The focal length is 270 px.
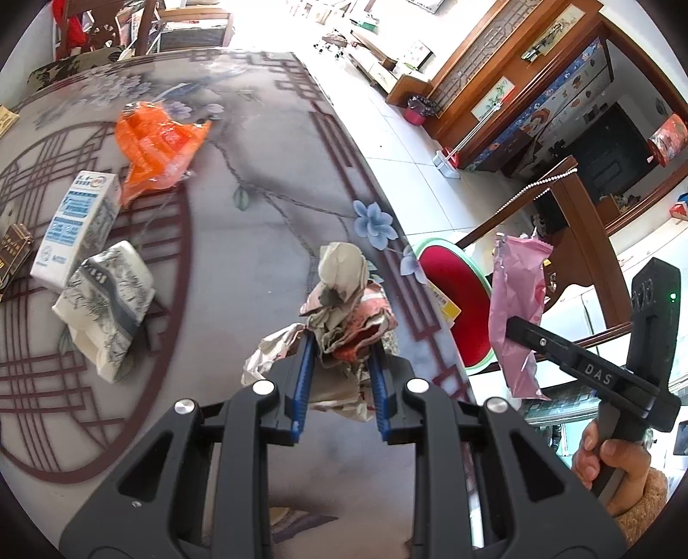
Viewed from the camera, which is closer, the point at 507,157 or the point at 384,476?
the point at 384,476

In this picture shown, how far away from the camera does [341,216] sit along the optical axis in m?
0.285

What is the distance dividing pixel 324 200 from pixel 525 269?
21.4 centimetres

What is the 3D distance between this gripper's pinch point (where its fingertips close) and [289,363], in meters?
0.043

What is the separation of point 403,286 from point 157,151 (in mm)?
292

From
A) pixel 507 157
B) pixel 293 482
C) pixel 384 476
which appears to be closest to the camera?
pixel 293 482

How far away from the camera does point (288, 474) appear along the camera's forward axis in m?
0.158

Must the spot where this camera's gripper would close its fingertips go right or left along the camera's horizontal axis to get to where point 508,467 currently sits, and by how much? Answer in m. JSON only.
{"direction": "right", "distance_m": 0.041}

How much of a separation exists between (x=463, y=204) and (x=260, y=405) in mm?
2100

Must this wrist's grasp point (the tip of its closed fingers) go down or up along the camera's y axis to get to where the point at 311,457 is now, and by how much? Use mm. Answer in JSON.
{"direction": "down", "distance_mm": 115}

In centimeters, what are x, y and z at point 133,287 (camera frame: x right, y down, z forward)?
(-13.8, 1.1, 13.4)

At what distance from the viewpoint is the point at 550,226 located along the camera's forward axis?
7.836 ft

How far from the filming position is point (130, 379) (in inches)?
5.51

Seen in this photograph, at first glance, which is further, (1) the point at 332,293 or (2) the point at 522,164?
(2) the point at 522,164

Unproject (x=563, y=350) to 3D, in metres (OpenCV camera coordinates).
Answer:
(0.147, 0.053, 0.124)

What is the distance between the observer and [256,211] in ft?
0.805

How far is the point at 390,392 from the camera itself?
0.075m

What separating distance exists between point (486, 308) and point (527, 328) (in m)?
0.347

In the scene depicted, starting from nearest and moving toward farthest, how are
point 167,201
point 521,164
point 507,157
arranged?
point 167,201 < point 507,157 < point 521,164

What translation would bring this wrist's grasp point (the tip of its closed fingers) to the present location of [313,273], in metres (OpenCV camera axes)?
(-0.026, -0.032, 0.112)

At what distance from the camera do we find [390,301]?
264 millimetres

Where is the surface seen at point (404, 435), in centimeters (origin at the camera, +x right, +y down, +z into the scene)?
(1.8, 4.8, 6.5)

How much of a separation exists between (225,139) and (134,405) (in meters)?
0.291

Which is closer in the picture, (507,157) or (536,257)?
(536,257)

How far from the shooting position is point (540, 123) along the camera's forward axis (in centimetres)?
173.6

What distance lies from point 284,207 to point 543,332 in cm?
25.9

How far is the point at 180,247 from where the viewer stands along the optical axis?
20.0 centimetres
